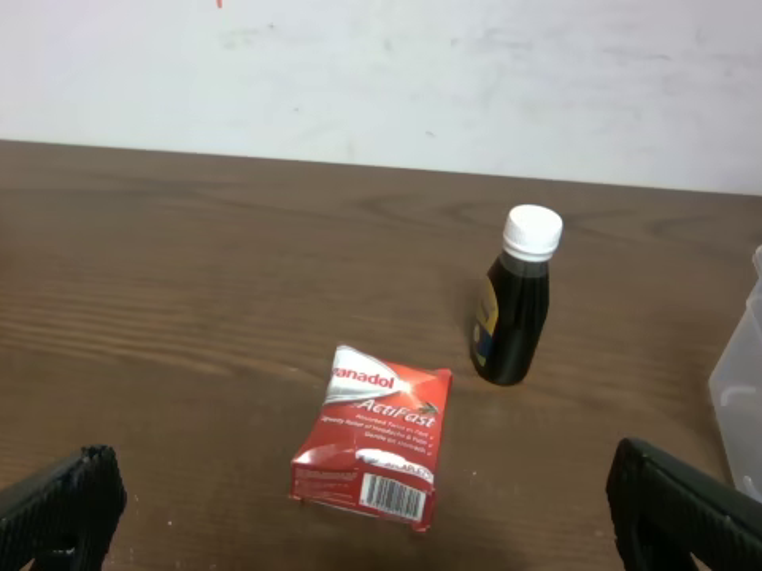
To check whether a tray fits between them, you run a ruler from the red Panadol packet located at (365,462) toward the bottle located at (510,319). Which way in the picture does it point, left or right?
(A) right (B) left
(A)
If this photo were flipped vertically, top to bottom, would the bottle located at (510,319) be on the left or right side of the red Panadol packet located at (365,462)?
(A) right (B) left
(A)
